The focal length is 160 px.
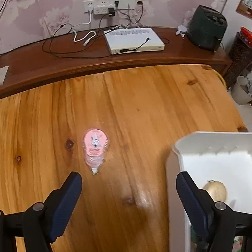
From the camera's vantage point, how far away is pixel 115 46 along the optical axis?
0.807 m

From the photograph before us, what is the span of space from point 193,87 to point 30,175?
41.2 cm

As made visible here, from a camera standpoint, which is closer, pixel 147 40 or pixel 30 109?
pixel 30 109

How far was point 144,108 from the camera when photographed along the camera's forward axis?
1.069 ft

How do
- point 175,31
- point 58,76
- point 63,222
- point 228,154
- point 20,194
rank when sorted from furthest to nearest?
point 175,31
point 58,76
point 228,154
point 20,194
point 63,222

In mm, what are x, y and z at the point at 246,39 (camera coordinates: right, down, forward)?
(882, -655, 794)

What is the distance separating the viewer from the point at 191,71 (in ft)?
1.291

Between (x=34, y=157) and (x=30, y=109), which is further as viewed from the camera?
(x=30, y=109)

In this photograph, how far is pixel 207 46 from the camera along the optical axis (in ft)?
3.026

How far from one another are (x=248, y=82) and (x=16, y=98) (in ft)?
5.531

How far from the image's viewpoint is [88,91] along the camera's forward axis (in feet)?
1.111

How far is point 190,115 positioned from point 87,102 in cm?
22.4

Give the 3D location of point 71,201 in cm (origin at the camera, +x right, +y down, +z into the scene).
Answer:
(-3.4, 4.7, 8.7)

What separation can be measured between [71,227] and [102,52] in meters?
0.853

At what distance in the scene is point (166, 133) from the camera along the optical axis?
0.303 meters

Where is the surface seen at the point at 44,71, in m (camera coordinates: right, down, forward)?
(-0.446, -0.302, 0.751)

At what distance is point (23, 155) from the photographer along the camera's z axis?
0.261 m

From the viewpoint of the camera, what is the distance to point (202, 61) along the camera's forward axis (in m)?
0.920

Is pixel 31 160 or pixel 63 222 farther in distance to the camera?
pixel 31 160

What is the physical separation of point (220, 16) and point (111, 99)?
1.076 m

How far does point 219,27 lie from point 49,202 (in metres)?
1.191

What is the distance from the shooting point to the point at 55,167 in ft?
0.847

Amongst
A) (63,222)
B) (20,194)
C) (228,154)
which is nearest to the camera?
(63,222)
